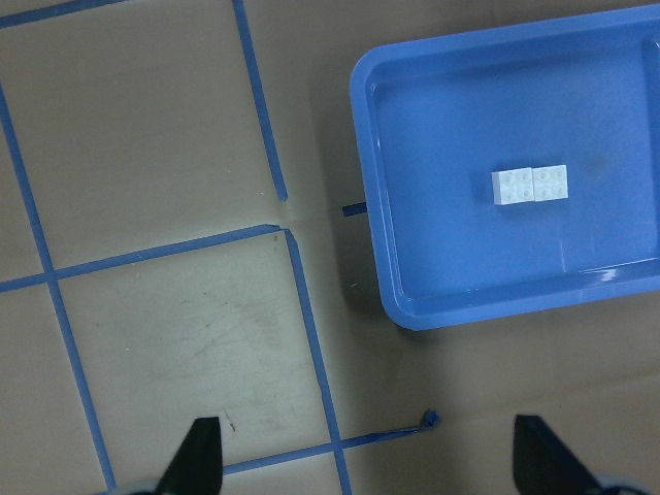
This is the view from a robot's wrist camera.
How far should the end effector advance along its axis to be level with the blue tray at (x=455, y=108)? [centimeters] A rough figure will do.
33
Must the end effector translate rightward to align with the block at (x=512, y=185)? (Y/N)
Y
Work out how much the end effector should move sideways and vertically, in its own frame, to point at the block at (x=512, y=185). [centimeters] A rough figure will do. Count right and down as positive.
(16, -8)
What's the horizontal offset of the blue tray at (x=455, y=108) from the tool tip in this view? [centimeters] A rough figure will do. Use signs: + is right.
11
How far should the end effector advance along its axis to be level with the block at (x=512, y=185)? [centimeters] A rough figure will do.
31
